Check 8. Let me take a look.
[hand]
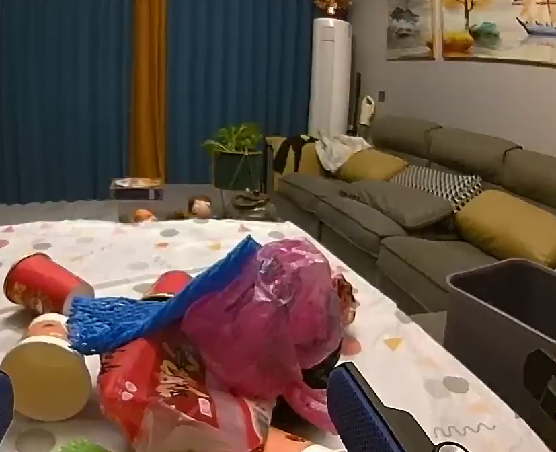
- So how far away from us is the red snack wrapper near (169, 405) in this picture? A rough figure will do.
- Its depth is about 19 cm.
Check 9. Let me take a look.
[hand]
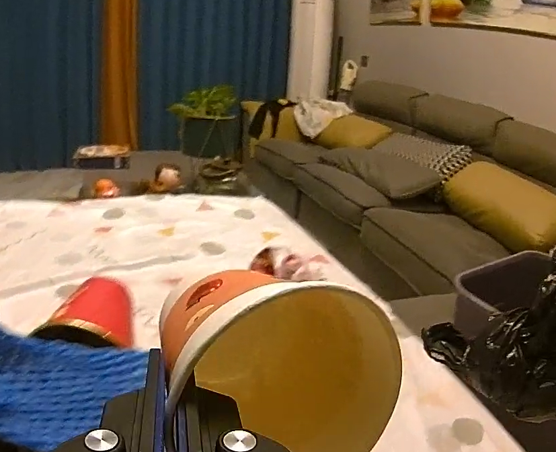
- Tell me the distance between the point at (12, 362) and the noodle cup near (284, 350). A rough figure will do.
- 15 cm or so.
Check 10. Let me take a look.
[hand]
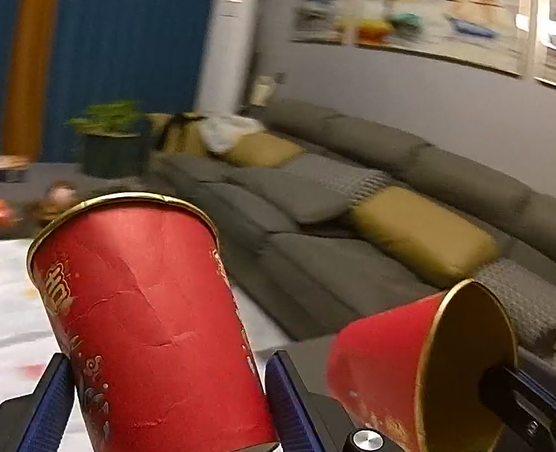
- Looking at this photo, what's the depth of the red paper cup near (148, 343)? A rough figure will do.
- Around 9 cm.
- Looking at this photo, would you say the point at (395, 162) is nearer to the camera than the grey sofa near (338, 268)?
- nope
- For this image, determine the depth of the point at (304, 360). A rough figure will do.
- I'd say 81 cm.
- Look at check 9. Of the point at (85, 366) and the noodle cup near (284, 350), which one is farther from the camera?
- The point at (85, 366) is further.
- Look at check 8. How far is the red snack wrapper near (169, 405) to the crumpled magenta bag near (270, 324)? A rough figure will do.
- roughly 9 cm
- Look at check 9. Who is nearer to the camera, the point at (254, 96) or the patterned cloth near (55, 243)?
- The patterned cloth near (55, 243) is the nearer one.
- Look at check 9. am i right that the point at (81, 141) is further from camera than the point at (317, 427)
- yep
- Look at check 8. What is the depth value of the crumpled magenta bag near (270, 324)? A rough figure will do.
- It's about 26 cm away.
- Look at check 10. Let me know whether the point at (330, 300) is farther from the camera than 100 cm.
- yep
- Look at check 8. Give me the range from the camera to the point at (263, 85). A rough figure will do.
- The depth is 344 cm.
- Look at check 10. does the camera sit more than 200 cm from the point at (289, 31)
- yep
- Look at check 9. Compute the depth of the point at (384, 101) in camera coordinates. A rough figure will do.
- Maybe 264 cm.
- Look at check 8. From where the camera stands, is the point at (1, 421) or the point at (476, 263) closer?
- That's the point at (1, 421).
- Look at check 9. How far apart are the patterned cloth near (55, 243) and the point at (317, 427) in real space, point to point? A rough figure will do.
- About 43 cm apart.
